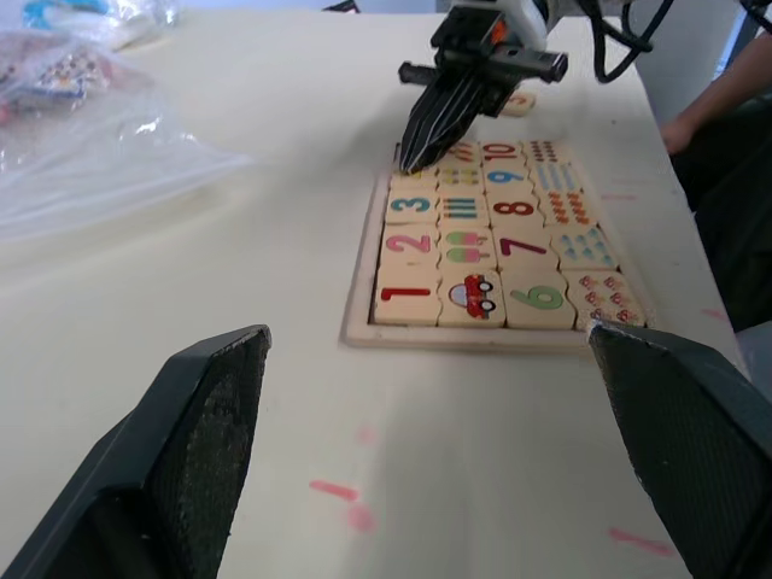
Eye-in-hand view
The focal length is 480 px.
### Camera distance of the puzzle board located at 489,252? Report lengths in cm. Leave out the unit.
23.0

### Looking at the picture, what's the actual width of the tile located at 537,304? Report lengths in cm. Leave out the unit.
2.7

